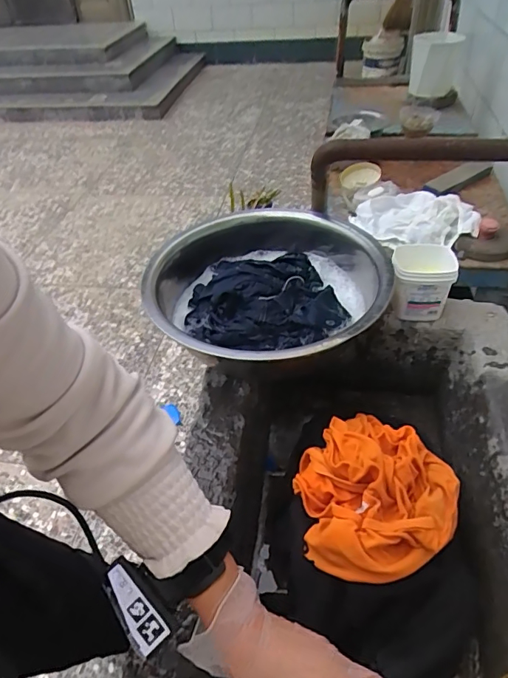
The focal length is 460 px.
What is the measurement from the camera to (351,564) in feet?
1.604

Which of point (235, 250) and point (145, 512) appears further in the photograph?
point (235, 250)

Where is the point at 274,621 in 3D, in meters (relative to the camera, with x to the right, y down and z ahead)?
(0.016, 0.223, 0.359)

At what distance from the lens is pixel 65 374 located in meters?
0.292

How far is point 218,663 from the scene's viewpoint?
1.082ft

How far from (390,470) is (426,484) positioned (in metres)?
0.050

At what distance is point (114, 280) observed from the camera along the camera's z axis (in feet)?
6.866

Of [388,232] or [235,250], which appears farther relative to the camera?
[388,232]

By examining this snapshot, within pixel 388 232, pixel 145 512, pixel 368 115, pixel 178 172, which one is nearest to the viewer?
pixel 145 512

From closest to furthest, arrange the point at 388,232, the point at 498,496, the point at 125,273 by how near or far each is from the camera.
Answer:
the point at 498,496 < the point at 388,232 < the point at 125,273

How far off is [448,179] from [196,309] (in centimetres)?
82.9

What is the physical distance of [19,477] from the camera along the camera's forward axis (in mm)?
1416

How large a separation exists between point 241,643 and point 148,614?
0.071 metres

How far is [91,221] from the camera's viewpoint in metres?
2.509

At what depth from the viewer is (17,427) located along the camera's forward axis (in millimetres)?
298

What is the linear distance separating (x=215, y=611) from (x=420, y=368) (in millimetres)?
599

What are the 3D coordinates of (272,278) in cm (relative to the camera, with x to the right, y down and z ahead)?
(3.1, -9.9, 74.3)

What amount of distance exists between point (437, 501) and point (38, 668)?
0.630 m

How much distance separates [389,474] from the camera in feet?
1.689

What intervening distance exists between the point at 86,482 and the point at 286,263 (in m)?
0.540

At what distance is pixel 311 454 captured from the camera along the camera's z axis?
22.72 inches

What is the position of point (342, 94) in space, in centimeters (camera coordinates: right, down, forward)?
(36.3, -100.8, 187.3)

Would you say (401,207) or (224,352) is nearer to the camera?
(224,352)
